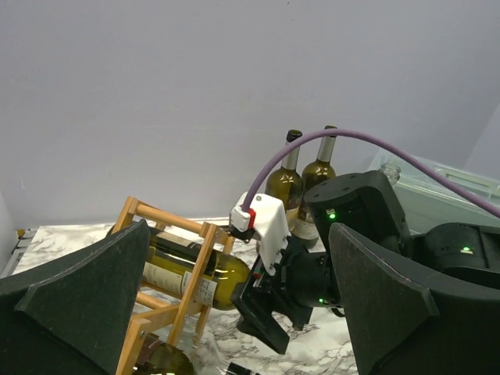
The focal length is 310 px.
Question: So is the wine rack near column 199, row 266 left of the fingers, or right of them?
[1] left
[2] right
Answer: [1] left

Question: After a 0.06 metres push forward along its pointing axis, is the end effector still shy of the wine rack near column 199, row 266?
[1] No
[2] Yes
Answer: [2] Yes

